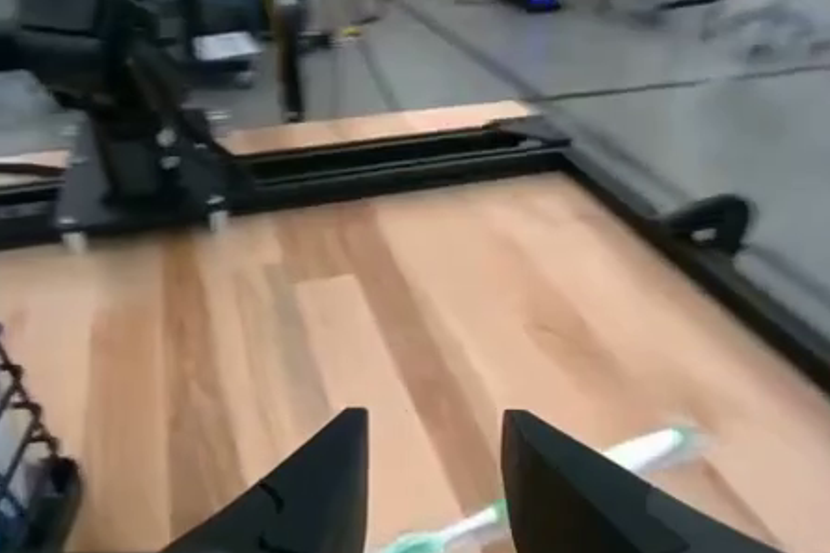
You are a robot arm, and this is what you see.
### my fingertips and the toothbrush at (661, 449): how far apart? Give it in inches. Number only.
9.5

